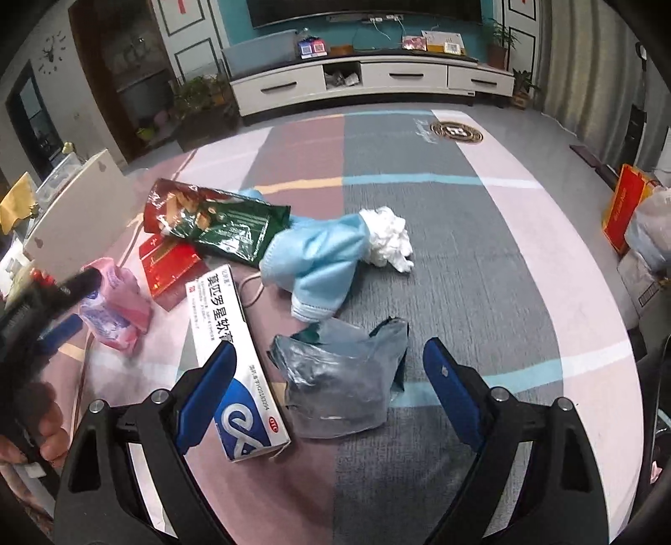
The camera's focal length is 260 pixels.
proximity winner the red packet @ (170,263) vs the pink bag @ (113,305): The pink bag
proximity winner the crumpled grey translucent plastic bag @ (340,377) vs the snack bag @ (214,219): The crumpled grey translucent plastic bag
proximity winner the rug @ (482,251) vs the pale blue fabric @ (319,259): The pale blue fabric
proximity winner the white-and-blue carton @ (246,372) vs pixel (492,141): The white-and-blue carton @ (246,372)
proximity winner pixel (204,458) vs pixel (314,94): Pixel (204,458)
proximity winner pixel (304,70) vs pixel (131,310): Pixel (131,310)
